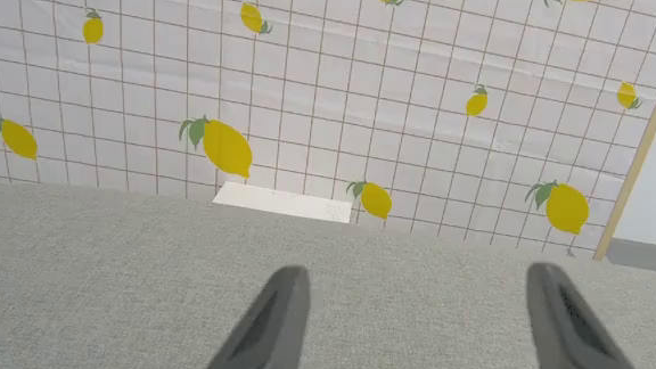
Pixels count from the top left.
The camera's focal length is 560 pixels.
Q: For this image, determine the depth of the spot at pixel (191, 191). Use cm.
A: 101.7
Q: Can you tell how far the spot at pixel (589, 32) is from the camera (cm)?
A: 85.2
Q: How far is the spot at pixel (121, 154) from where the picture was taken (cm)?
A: 101.5
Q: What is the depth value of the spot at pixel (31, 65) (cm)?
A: 96.4
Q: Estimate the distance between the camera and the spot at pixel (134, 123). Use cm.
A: 98.9
